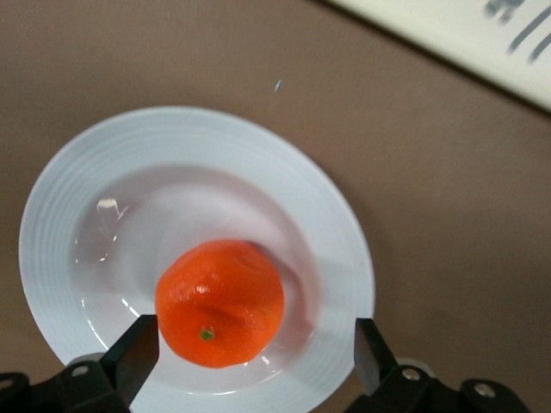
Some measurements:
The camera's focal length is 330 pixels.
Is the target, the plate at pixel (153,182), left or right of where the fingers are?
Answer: left
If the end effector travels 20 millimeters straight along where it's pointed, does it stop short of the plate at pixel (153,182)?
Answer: yes
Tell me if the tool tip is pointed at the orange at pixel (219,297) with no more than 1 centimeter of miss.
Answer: no
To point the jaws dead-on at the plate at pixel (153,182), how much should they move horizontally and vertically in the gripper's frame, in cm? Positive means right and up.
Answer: [-6.5, 7.5]
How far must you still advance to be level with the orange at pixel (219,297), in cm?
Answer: 0.6
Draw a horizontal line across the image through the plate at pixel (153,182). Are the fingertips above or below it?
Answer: below
